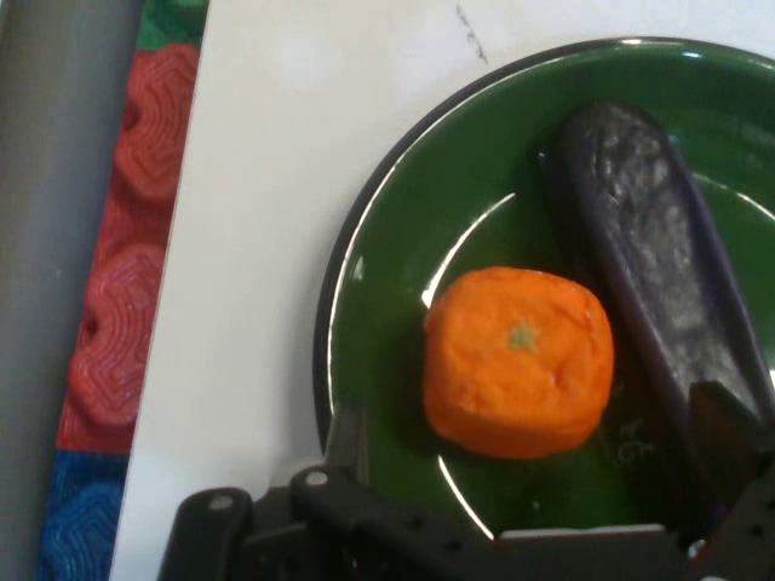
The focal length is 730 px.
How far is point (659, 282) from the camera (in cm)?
22.9
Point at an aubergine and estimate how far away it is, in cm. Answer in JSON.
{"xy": [631, 217], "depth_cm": 23.6}
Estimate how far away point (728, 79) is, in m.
0.259
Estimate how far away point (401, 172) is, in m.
0.253
